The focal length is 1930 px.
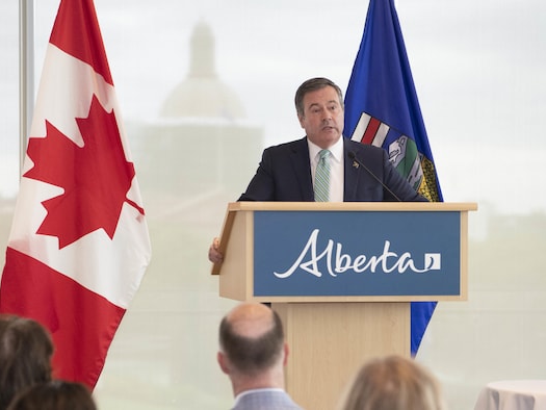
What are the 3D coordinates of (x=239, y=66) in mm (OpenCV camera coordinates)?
(-197, -822, 11429)

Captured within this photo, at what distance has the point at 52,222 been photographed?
9.28m

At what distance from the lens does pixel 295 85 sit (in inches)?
453

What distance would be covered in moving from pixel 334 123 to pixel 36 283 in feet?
5.72

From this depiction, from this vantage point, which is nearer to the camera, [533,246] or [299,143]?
[299,143]

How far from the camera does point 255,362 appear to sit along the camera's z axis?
16.2 ft

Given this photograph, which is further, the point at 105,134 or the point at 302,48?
the point at 302,48

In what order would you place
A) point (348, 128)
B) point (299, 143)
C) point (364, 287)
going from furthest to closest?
point (348, 128)
point (299, 143)
point (364, 287)

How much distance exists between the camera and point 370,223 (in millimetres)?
7057

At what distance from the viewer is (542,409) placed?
8311 mm

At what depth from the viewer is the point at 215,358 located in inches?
443

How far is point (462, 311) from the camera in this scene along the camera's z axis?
38.5 ft

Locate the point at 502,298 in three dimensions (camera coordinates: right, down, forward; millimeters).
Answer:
(1401, 567, 11773)

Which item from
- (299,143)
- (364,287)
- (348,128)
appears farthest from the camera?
(348,128)

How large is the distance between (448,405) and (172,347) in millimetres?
1817

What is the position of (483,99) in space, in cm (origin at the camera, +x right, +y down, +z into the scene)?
(129, -65, 1188)

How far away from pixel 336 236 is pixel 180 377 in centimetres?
445

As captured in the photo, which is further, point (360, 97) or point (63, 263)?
point (360, 97)

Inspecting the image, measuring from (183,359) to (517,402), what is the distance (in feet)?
10.6

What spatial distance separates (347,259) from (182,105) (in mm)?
4528

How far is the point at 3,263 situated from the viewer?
36.1 ft

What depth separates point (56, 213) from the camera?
9.32 meters

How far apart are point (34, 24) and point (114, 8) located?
1.56 ft
